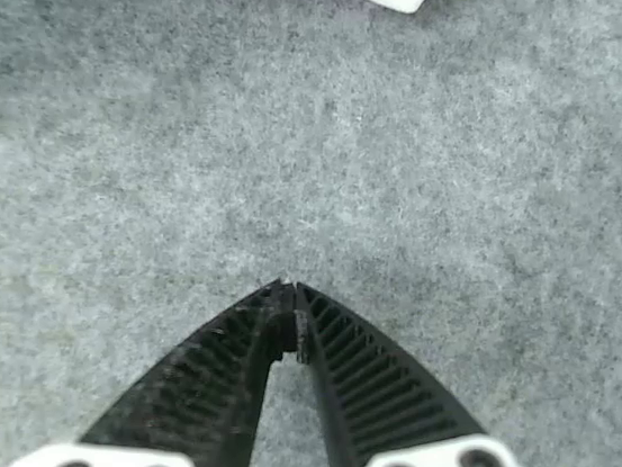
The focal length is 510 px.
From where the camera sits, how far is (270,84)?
14.5cm

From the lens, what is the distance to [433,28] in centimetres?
14.8

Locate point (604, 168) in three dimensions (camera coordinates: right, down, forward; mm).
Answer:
(85, -19, 147)

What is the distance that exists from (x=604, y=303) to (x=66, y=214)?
15.2 cm

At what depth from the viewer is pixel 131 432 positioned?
3.17 inches

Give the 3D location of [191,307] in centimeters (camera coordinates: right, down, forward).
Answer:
(-3.2, 2.0, 13.9)

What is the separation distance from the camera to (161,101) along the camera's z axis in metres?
0.144

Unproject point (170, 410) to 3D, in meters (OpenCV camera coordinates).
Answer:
(-0.023, 0.029, 0.086)

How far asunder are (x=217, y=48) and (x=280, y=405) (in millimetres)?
100

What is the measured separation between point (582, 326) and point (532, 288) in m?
0.018

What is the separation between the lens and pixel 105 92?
14.4 cm

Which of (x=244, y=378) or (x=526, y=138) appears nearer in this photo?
(x=244, y=378)

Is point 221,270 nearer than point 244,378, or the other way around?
point 244,378

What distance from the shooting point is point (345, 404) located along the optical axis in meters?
0.090

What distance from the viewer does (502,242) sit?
0.144m

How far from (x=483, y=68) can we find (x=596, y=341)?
84mm

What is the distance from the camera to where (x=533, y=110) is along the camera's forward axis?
148 mm

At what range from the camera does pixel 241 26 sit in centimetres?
14.6

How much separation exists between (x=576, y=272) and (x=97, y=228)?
13.4 cm

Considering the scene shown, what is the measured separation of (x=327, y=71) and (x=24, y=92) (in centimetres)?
8.4
